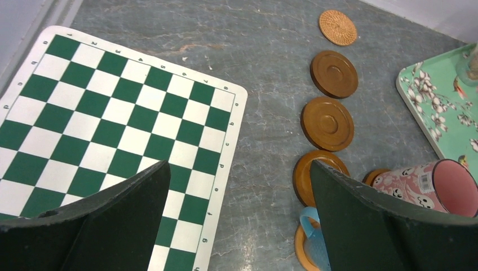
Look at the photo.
[request] Ignoring the half of the frame that the blue mug is missing from, which half remains to look at, left or right? Format: JSON
[reply] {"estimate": "right"}
[request] Is the claim 'the blue mug is not on the left side of the photo' correct? Format: JSON
[reply] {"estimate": "yes"}
